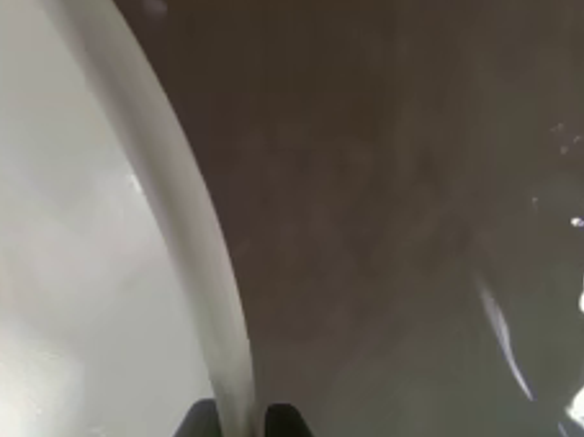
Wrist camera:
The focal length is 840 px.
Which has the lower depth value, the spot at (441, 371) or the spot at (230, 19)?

spot at (230, 19)

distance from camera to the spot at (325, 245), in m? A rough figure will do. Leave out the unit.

0.17

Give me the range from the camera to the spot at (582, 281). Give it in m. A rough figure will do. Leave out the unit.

0.17

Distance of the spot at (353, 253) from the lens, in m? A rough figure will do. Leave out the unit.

0.17

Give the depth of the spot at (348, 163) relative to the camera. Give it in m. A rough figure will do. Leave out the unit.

0.16

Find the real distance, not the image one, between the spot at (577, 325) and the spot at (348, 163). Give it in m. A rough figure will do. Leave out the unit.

0.06

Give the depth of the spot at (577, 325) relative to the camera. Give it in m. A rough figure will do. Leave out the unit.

0.18

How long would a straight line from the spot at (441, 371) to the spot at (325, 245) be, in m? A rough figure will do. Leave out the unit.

0.04

